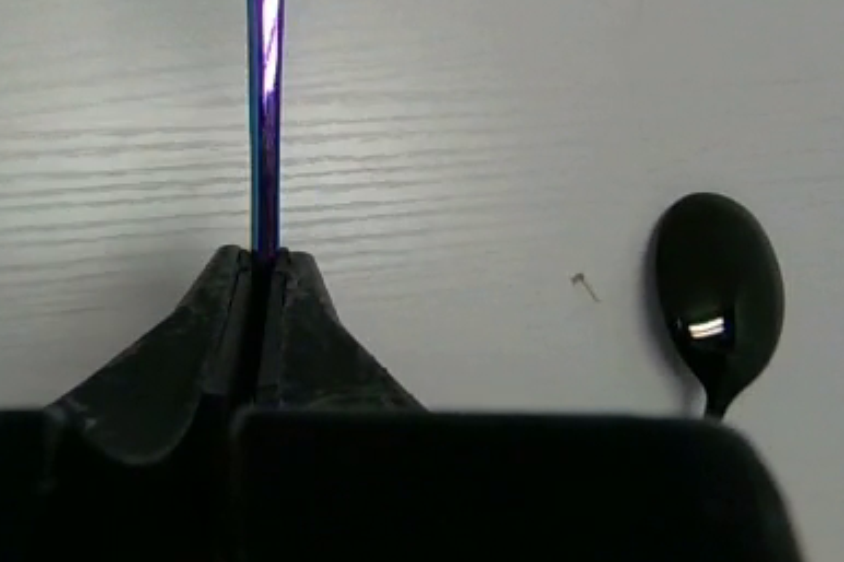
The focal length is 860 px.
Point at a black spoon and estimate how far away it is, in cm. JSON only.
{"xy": [720, 291], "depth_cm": 22.9}
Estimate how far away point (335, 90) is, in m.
0.225
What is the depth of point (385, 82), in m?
0.227
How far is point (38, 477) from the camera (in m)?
0.037
